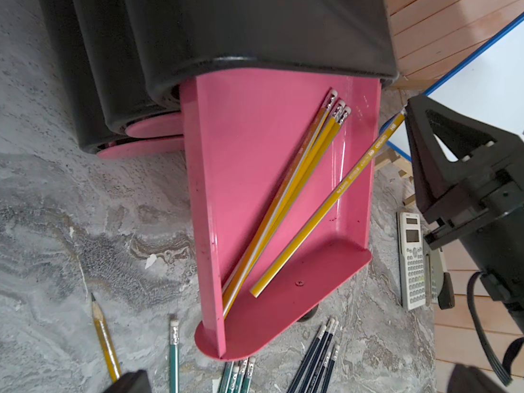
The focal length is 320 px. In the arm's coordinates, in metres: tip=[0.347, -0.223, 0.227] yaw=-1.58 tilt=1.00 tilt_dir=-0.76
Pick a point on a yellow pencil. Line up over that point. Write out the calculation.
Yellow pencil: at (350, 177)
Spot straight below the gripper: (91, 314)
Error right in the image: about 0.126 m
Error up in the image: about 0.093 m
Image right, in the arm's axes = (cos(yaw), sin(yaw)) = (cos(-1.58), sin(-1.58)) = (-0.009, -1.000)
Image up, in the arm's axes = (-sin(yaw), cos(yaw)) = (1.000, -0.009)
Move = error right * image right + error up * image up = 0.126 * (-0.009, -1.000) + 0.093 * (1.000, -0.009) = (0.092, -0.127) m
Goal = tip + move = (0.347, -0.223) + (0.092, -0.127) = (0.439, -0.350) m
Length of the move = sqrt(0.092^2 + (-0.127)^2) = 0.157 m
Lined up before the move (within 0.02 m)? 0.157 >= 0.02, so no
